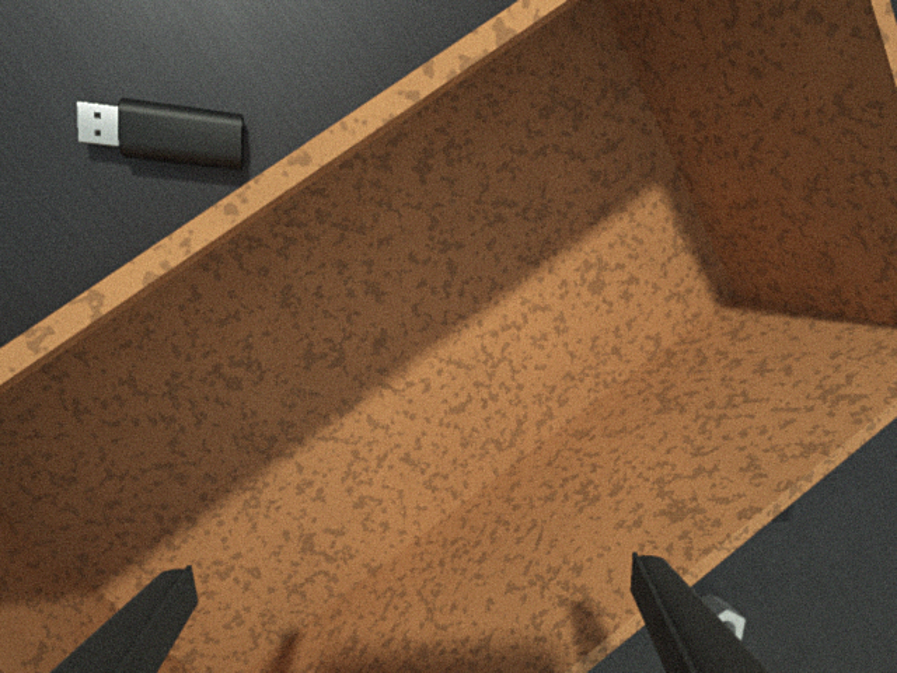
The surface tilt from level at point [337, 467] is 0 deg.
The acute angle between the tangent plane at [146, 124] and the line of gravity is 90 deg.
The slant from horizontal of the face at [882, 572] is 0 deg.
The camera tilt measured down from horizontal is 70 deg.
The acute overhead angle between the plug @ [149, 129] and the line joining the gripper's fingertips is 8 deg.
